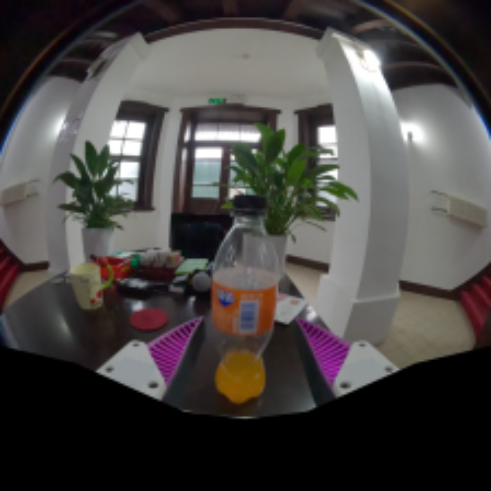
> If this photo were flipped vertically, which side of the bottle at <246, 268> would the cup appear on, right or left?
Left.
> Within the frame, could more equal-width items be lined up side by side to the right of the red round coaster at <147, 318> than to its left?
Yes.
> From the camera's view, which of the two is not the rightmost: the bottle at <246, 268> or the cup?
The cup.
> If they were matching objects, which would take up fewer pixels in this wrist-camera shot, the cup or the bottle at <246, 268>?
The cup.
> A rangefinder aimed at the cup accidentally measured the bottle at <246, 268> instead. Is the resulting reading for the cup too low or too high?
Too low.
